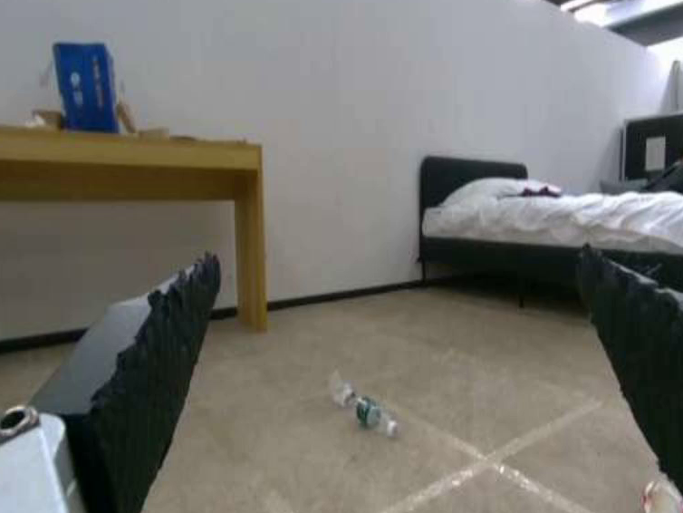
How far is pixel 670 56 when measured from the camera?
19.590 ft

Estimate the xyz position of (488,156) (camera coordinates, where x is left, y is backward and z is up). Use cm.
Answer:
(-138.6, -409.4, 70.3)

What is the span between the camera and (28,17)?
2239 mm

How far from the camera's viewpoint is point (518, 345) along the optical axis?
83.28 inches

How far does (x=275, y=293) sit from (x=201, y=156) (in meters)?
0.931

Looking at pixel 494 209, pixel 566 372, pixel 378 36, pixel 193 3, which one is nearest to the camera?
pixel 566 372

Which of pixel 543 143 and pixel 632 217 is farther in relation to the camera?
pixel 543 143

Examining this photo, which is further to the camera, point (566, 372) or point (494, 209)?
point (494, 209)

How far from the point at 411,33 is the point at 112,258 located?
8.166 ft

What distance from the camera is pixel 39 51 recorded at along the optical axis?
2.268 m

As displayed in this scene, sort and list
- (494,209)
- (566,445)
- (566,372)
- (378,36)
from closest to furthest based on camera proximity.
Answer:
(566,445) < (566,372) < (494,209) < (378,36)

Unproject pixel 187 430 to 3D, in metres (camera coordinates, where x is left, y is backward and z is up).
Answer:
(0.483, -1.409, -0.410)

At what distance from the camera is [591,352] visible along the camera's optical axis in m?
1.956

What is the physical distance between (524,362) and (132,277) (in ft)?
6.903

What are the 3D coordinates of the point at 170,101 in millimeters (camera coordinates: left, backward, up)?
(970, -2605, 666)

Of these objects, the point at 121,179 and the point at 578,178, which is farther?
the point at 578,178

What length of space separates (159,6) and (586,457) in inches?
103.46

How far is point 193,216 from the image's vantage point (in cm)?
274.8

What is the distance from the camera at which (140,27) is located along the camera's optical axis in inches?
98.66

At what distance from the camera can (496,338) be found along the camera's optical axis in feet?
7.308

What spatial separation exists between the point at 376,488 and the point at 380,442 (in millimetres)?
214

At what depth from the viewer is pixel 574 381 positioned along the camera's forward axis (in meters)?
1.647

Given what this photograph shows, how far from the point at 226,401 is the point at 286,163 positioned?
64.26 inches
